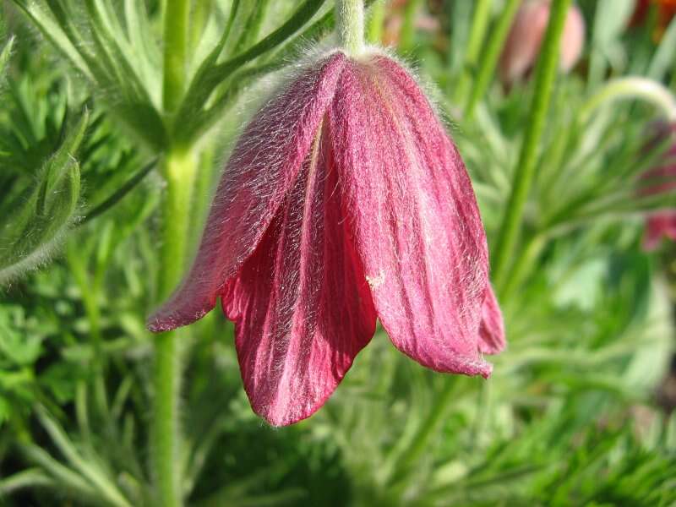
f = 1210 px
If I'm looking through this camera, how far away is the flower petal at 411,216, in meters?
0.127

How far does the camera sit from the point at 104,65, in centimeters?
14.4

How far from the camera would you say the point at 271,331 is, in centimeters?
13.0

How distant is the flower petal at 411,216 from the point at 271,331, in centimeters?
2.0

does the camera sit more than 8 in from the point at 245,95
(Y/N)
N

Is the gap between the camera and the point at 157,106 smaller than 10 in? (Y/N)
Y

